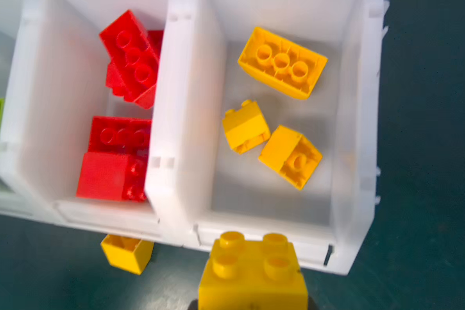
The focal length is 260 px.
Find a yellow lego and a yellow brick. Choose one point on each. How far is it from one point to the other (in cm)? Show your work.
Yellow lego: at (252, 287), depth ≈ 7.5 cm
Yellow brick: at (288, 155), depth ≈ 20.2 cm
Gap in the image plane ≈ 5.2 cm
Depth gap = 20.2 - 7.5 = 12.7 cm
Total distance = √(gap in the image plane² + depth gap²) = √(5.2² + 12.7²) = 13.7 cm
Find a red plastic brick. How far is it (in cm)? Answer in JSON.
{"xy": [111, 178], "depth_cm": 19.3}
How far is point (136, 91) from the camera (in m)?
0.20
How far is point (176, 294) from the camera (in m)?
0.23
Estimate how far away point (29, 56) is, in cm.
19.0
